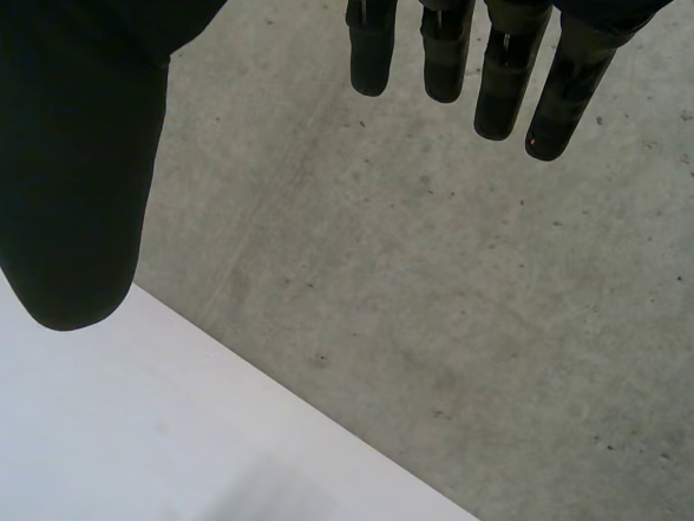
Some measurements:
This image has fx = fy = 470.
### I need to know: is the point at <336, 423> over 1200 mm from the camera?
No

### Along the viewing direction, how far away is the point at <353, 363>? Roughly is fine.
~744 mm

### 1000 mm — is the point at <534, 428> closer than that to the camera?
Yes

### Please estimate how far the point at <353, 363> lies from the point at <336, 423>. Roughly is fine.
~103 mm

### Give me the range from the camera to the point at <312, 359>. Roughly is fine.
~758 mm

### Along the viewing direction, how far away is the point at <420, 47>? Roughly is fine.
~684 mm

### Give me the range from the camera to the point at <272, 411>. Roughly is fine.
~674 mm

